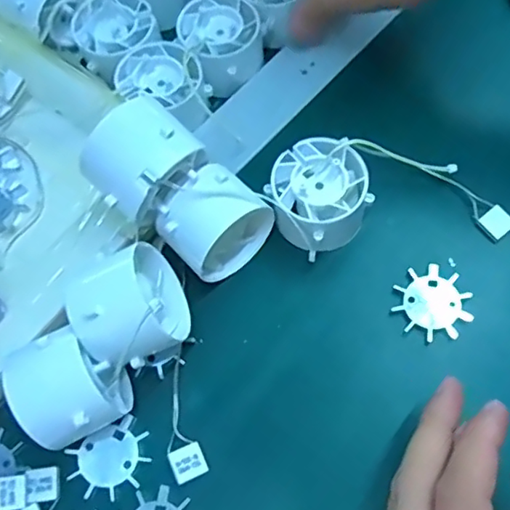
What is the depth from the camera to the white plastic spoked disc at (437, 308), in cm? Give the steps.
Edges: (390, 312), (468, 312)
Real size across the line of sight ≈ 4.1 cm
Size in the image = 468 - 390 = 78 px
Focal length ≈ 560 px
Depth = focal length * real size / size in the image = 560 * 4.1 / 78 = 29.4 cm
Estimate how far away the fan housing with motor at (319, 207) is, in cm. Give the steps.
Edges: (293, 145), (347, 244)
Real size across the line of sight ≈ 6.0 cm
Size in the image = sqrt((347 - 293)^2 + (244 - 145)^2) = 113 px
Depth = focal length * real size / size in the image = 560 * 6.0 / 113 = 29.7 cm
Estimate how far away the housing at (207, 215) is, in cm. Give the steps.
Edges: (175, 190), (252, 258)
Real size across the line of sight ≈ 5.2 cm
Size in the image = sqrt((252 - 175)^2 + (258 - 190)^2) = 103 px
Depth = focal length * real size / size in the image = 560 * 5.2 / 103 = 28.3 cm
